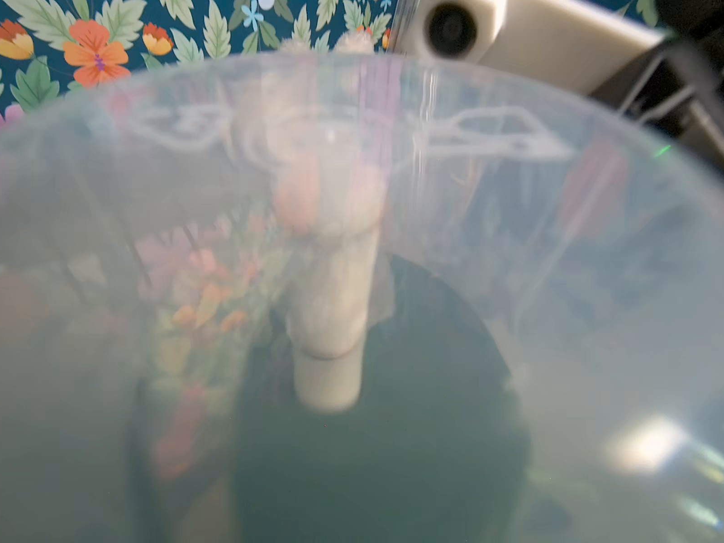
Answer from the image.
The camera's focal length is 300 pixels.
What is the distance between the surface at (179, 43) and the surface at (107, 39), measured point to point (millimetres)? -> 90 mm.
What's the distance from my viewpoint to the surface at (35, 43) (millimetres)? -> 318 mm.
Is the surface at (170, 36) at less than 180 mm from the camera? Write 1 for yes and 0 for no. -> 0
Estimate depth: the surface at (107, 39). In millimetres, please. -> 361 mm.
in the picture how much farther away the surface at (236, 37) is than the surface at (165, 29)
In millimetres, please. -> 71 mm.
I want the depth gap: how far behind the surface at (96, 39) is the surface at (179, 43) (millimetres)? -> 66 mm.
